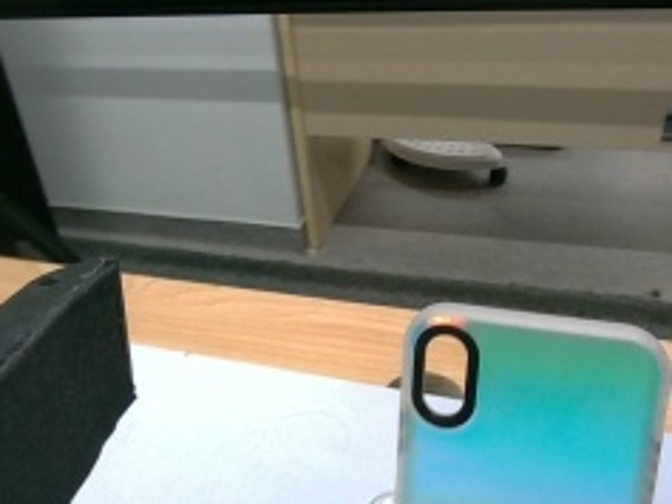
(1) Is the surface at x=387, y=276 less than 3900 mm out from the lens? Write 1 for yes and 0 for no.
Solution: 1
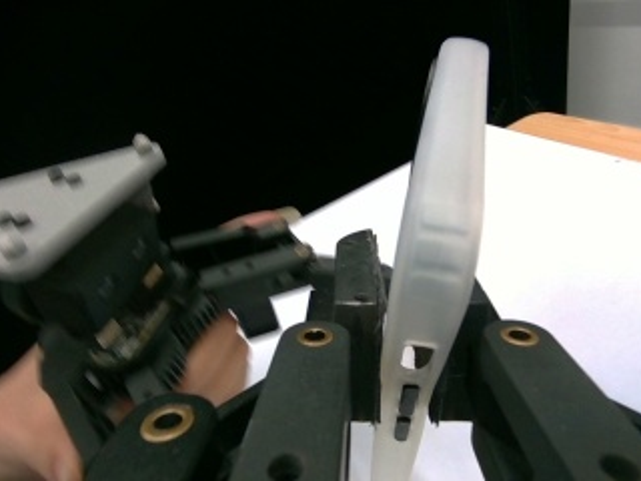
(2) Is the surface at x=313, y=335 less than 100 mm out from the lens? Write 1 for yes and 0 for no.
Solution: 1
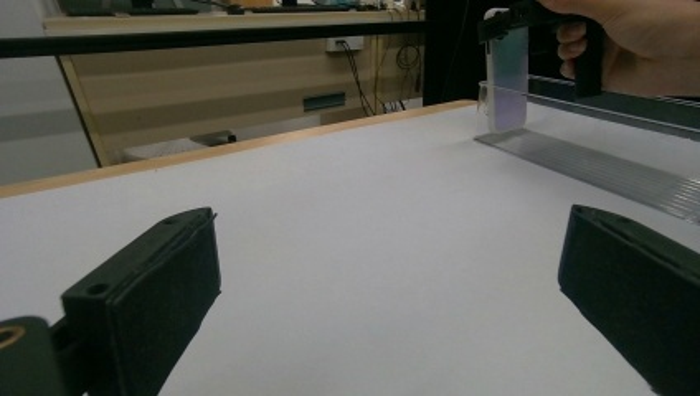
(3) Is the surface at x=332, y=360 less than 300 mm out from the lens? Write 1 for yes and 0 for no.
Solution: 1
